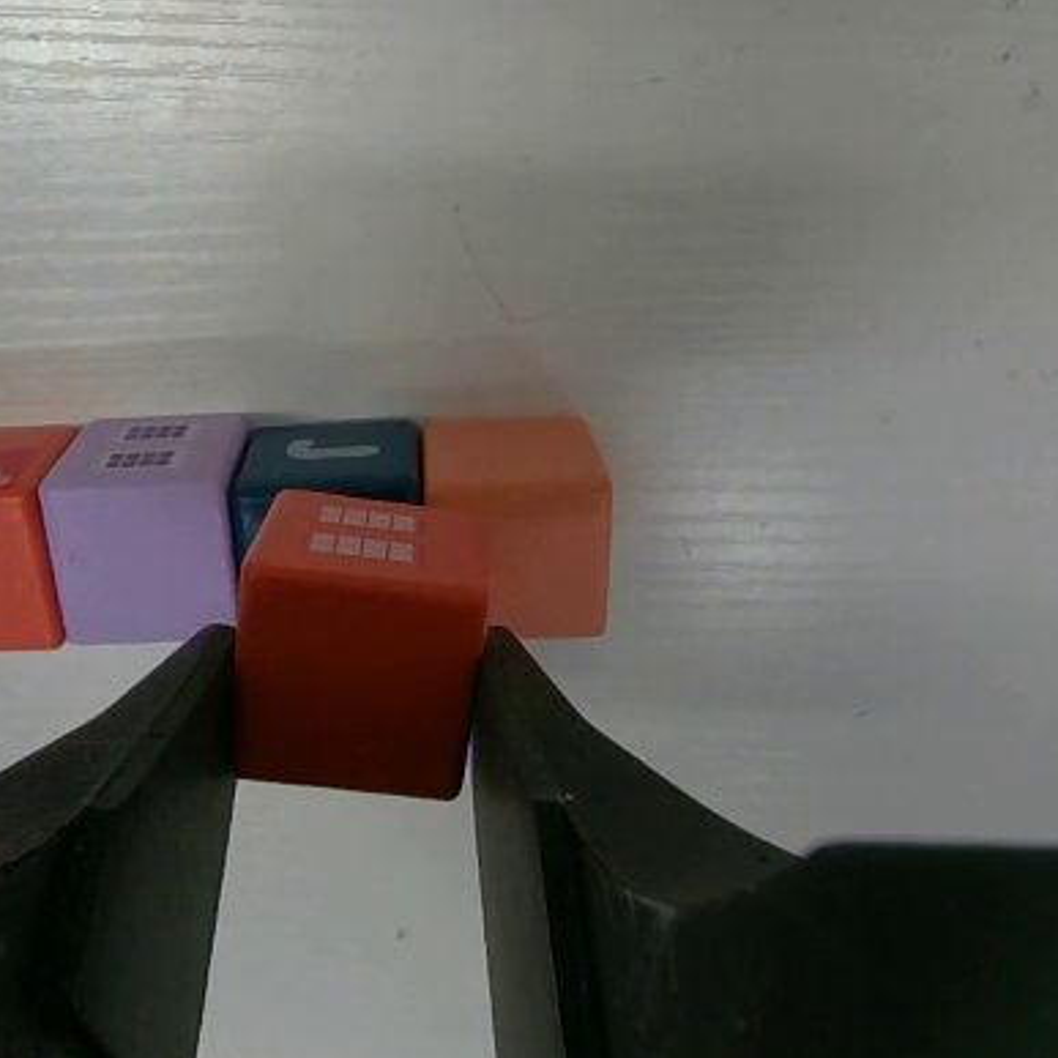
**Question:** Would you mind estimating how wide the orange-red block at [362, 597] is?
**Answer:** 30mm.

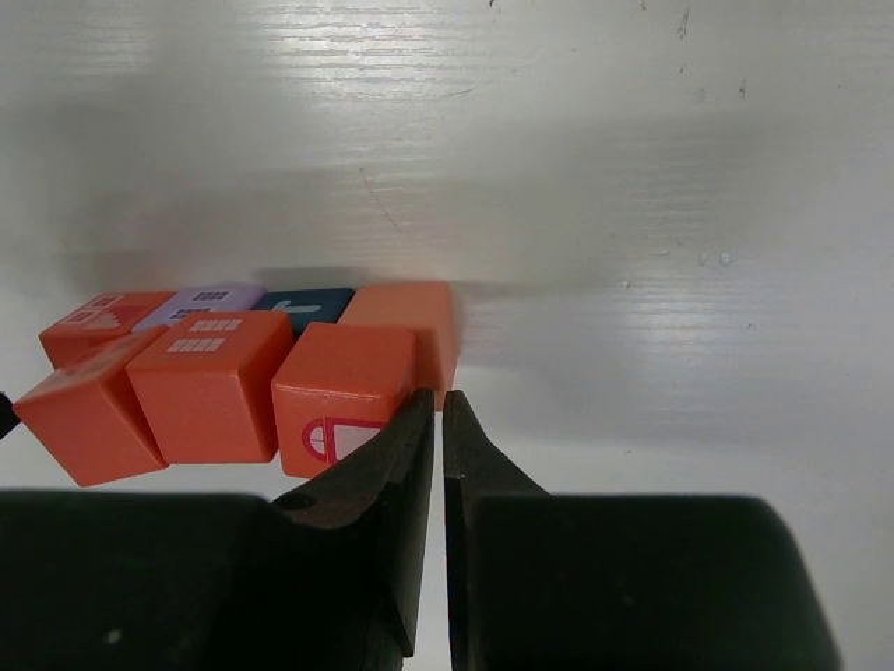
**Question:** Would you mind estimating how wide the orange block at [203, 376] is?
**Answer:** 31mm.

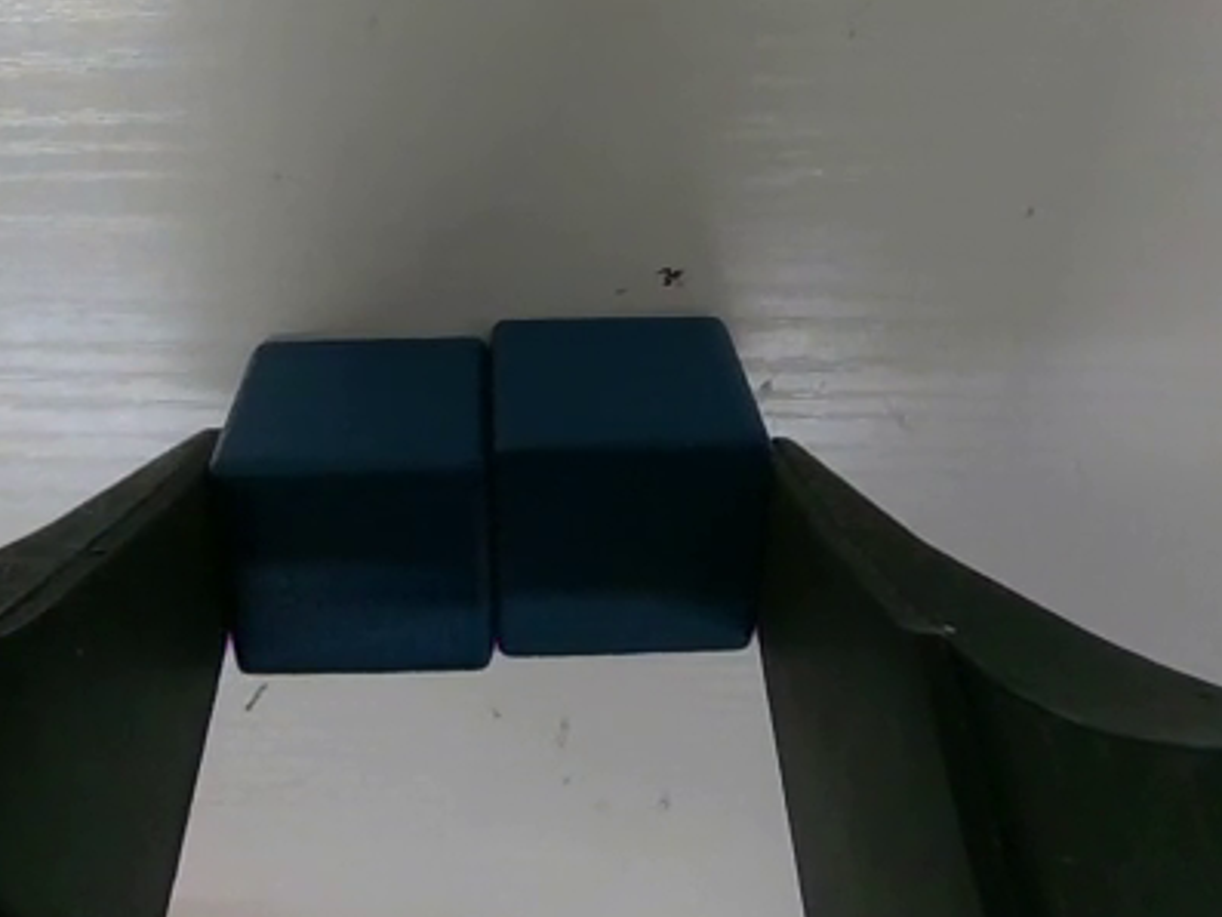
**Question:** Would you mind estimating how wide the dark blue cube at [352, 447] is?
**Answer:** 28mm.

